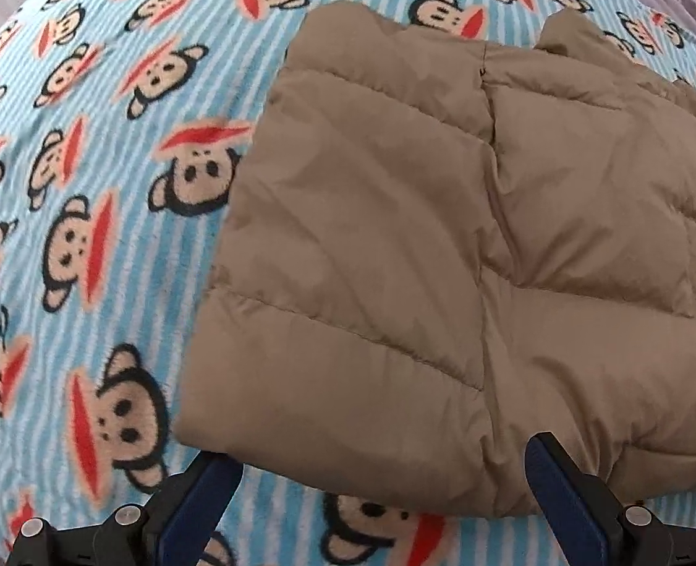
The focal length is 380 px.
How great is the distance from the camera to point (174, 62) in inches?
10.56

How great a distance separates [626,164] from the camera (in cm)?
17.8

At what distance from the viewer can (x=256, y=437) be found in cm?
10.9

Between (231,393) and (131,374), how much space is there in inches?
5.34

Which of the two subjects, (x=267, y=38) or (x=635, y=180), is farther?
(x=267, y=38)

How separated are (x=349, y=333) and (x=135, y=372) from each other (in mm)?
152

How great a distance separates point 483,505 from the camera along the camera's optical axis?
0.136m

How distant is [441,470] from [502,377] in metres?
0.054

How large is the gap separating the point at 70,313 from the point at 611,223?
0.343 m

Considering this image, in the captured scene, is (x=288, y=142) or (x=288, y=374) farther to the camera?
(x=288, y=142)

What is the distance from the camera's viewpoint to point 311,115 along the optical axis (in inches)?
6.35

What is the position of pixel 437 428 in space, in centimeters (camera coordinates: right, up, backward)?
(3.3, -5.4, -13.3)

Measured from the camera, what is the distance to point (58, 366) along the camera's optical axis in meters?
0.203

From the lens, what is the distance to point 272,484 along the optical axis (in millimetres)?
186

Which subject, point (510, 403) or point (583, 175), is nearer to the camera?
point (510, 403)

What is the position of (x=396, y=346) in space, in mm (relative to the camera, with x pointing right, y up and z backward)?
(18, -24, -142)

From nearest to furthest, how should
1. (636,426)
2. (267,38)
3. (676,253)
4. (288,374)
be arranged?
(288,374) < (636,426) < (676,253) < (267,38)

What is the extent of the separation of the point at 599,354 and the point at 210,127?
28.4cm

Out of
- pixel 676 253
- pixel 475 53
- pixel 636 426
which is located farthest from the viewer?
pixel 475 53

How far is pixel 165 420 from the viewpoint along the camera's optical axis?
19.6 cm

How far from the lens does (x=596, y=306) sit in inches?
6.99

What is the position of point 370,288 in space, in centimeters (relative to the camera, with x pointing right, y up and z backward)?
(0.9, -0.2, -14.4)

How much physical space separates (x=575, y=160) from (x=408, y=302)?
137 mm
